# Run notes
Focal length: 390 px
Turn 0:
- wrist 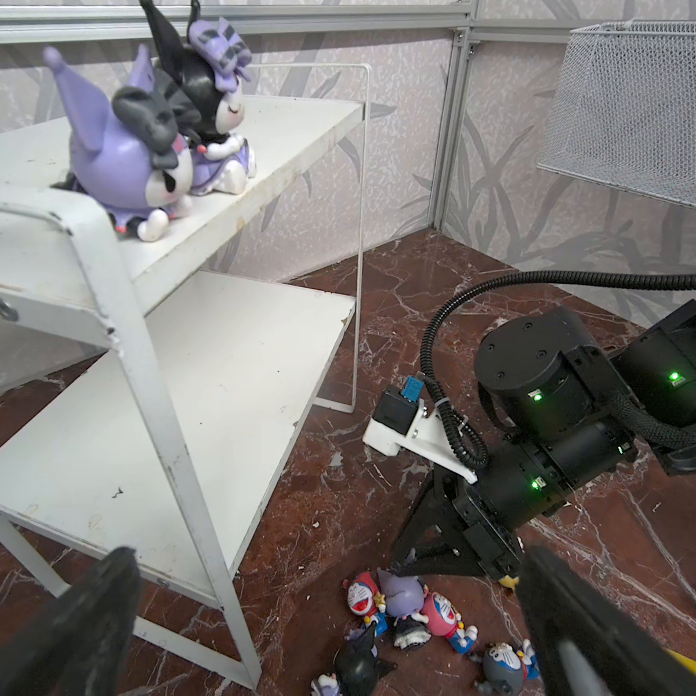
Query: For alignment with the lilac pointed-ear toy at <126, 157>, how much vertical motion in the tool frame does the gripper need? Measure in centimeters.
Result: up: 8.3 cm
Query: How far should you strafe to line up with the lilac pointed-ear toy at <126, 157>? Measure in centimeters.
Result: left: 5.5 cm
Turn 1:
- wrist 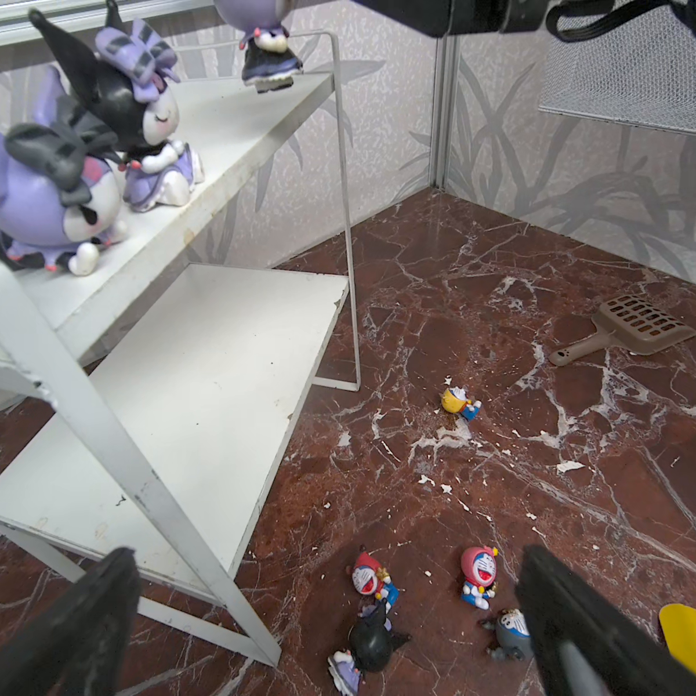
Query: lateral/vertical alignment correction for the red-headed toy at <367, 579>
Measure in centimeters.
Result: right: 3.6 cm, down: 23.4 cm
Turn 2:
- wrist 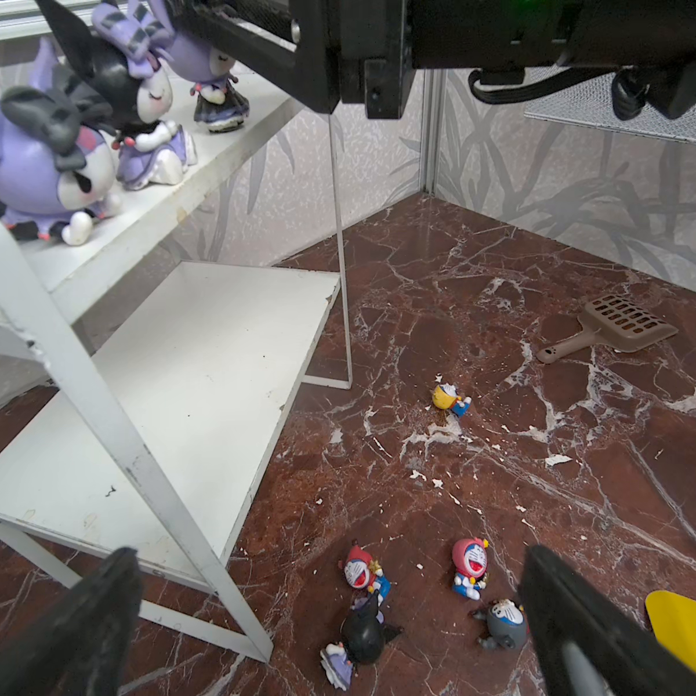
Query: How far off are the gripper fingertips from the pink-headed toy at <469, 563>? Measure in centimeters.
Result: around 29.9 cm
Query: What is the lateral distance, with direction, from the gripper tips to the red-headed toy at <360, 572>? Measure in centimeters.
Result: right: 2.8 cm
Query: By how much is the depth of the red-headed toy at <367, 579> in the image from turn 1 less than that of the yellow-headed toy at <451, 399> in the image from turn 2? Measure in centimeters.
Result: 12.6 cm
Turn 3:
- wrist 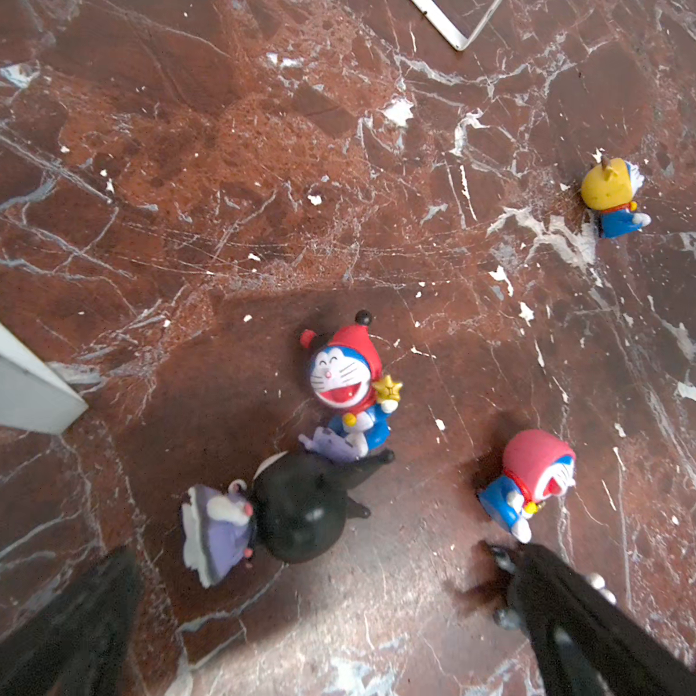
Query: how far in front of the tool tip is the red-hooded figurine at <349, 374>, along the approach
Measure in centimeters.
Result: around 6.1 cm
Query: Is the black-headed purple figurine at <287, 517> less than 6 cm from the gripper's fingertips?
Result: yes
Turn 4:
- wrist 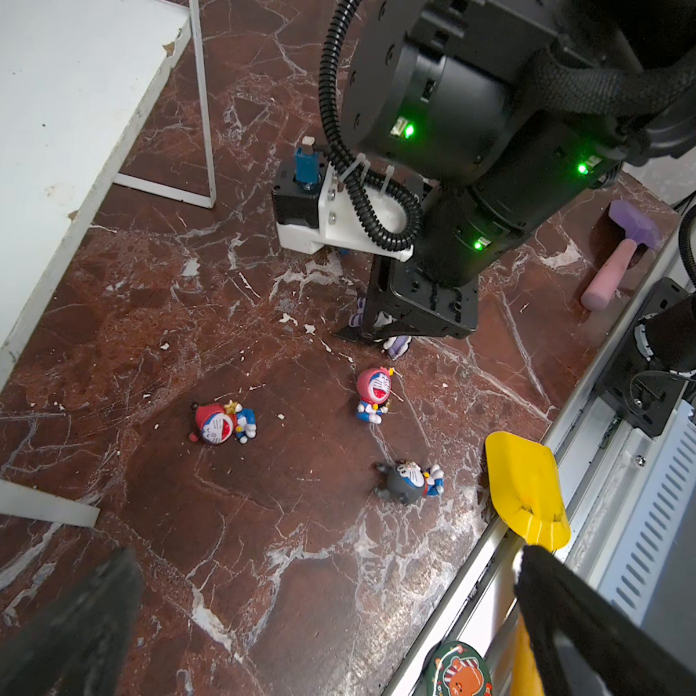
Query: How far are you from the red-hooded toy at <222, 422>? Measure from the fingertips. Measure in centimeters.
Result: around 21.3 cm
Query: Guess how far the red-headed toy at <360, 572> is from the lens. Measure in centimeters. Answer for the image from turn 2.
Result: around 34.0 cm
